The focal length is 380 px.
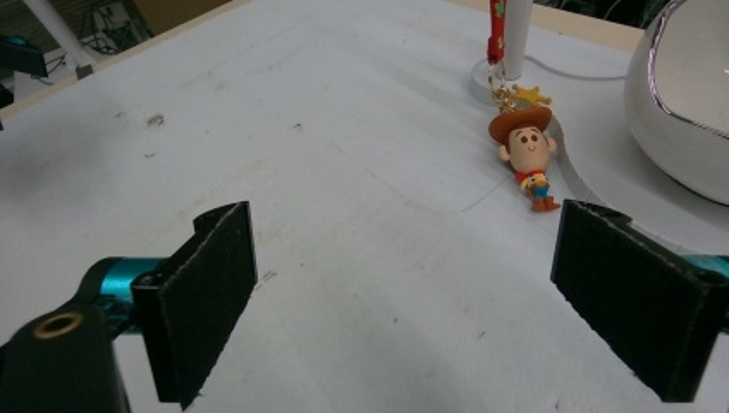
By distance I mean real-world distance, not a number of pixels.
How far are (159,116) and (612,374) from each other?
41.4 centimetres

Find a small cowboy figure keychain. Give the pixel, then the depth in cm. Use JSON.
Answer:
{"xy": [526, 154], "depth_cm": 23.4}

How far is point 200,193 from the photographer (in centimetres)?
28.8

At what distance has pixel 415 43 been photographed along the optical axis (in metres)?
0.379

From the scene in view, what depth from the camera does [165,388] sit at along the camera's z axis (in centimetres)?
6.7

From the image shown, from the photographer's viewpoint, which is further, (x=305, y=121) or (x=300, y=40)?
(x=300, y=40)

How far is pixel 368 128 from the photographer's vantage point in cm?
30.5

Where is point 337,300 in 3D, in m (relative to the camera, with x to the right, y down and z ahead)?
(-0.015, 0.053, 0.211)

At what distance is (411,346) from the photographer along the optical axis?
18.9 cm

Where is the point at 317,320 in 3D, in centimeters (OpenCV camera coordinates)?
(-2.6, 6.3, 20.5)

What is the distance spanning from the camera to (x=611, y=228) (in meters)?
0.081

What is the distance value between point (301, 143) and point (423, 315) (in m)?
0.174

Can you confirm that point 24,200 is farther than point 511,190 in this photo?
Yes

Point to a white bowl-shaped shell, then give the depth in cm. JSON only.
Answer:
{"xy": [679, 95], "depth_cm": 22.2}

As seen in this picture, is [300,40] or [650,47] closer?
[650,47]

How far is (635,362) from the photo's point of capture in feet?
0.246

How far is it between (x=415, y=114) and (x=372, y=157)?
58mm

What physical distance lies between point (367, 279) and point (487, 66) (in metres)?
0.212

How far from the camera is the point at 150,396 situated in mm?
193
